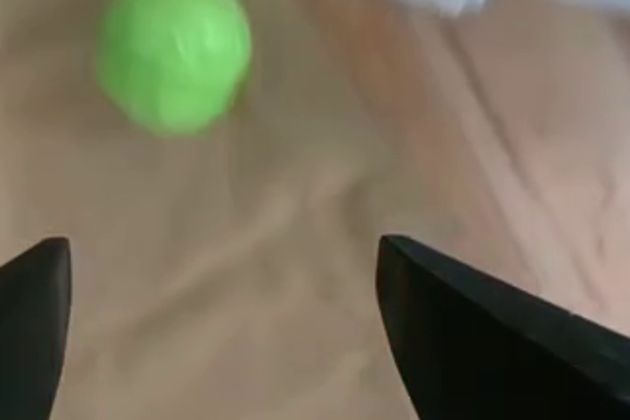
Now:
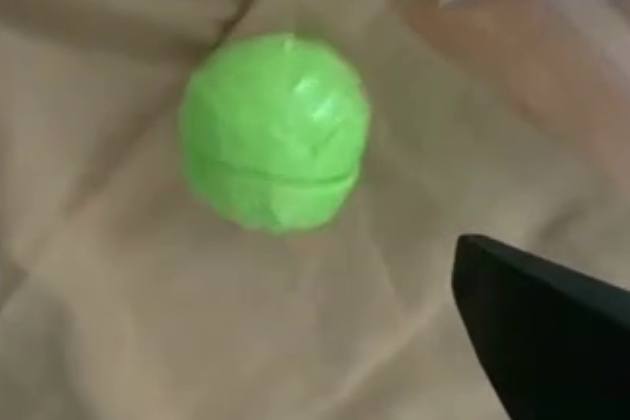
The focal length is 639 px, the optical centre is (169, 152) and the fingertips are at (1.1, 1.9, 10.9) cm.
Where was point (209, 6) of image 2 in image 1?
out of view
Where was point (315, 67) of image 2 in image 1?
[219, 4]
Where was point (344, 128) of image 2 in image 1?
[228, 57]
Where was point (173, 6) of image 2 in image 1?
out of view
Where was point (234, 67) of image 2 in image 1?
out of view
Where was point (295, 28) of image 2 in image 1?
out of view
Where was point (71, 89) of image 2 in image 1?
out of view
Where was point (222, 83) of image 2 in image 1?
out of view
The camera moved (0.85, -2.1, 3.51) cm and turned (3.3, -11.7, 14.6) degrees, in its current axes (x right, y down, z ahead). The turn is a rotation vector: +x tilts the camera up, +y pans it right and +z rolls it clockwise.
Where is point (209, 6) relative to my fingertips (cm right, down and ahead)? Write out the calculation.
In image 1: out of view, so can't triangulate
Depth ≈ 17.5 cm
Right of the camera = (x − centre x) × depth / focal length = (209 − 169) × 17.5 / 639 = 1.1 cm
Down from the camera = (y − centre y) × depth / focal length = (6 − 152) × 17.5 / 639 = -4.0 cm
Offset = (right, down, depth) − fingertips = (1.1, -4.0, 17.5) − (1.1, 1.9, 10.9) = (0.0, -5.9, 6.6) cm
Between the fingers? no
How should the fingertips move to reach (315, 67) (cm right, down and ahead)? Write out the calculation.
In image 1: (219, 4)
Lens distortion: small
Without the rotation = (219, 4) rotated by (-3.3, 11.7, -14.6) degrees = (316, 13)
Parallax in y = 13 − 67 = -54 px
Pixels from centre = 13 − 152 = -139 px
Depth = (focal length × move down − pixels from centre × move ahead) / parallax = (639 × (-2.1) − (-139) × 3.51) / (-54) = (-1341.9 − (-487.89)) / (-54) = -854.01 / (-54) = 15.8 cm
Right of the camera = (x − centre x) × depth / focal length = (315 − 169) × 15.8 / 639 = 3.6 cm
Down from the camera = (y − centre y) × depth / focal length = (67 − 152) × 15.8 / 639 = -2.1 cm
Offset = (right, down, depth) − fingertips = (3.6, -2.1, 15.8) − (1.1, 1.9, 10.9) = (2.5, -4.0, 4.9) cm
Between the fingers? no
